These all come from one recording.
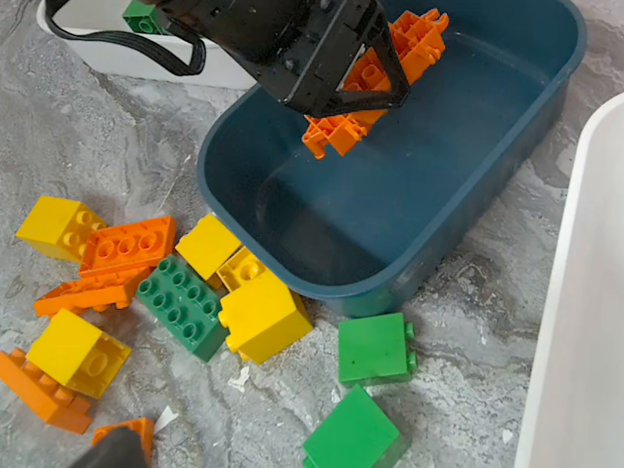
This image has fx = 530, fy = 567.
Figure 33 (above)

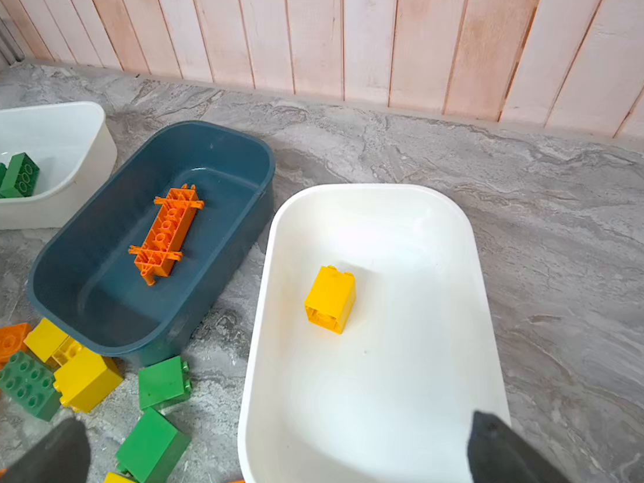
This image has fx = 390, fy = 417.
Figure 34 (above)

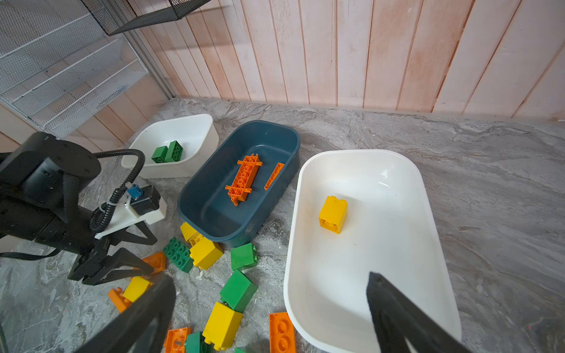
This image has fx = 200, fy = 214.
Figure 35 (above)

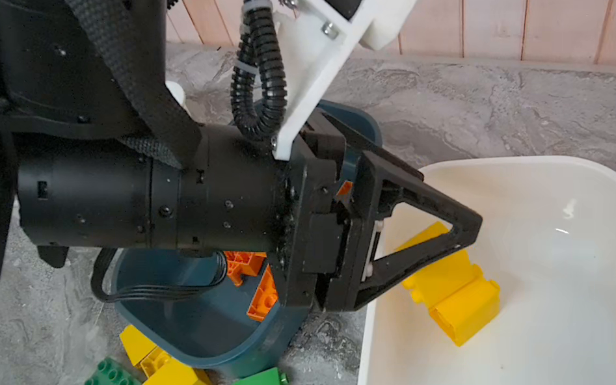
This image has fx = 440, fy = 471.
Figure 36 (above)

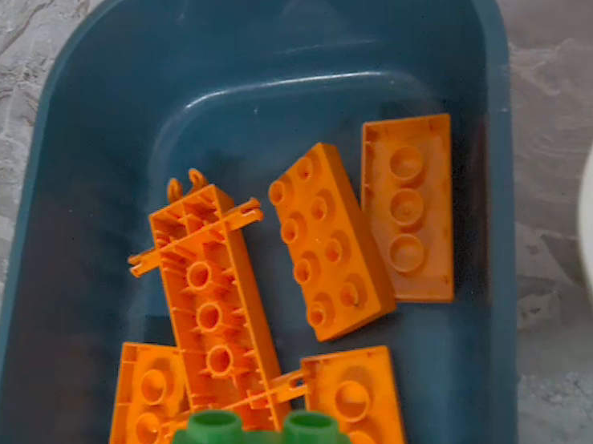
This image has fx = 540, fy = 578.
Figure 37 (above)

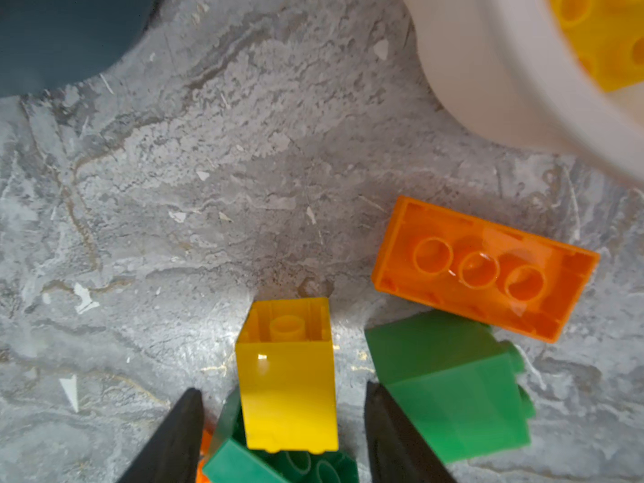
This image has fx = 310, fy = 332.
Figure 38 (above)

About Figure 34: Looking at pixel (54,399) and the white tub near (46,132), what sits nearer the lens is pixel (54,399).
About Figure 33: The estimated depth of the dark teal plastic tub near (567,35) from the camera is 12 inches.
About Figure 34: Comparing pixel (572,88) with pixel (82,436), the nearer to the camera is pixel (82,436).
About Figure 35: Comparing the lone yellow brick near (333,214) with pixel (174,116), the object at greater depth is pixel (174,116).
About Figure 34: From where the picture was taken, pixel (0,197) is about 18 inches away.
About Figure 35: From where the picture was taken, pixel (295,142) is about 16 inches away.
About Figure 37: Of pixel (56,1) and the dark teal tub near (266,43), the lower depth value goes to the dark teal tub near (266,43).
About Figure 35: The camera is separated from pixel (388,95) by 18 inches.
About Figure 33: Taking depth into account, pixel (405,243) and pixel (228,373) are 5 inches apart.
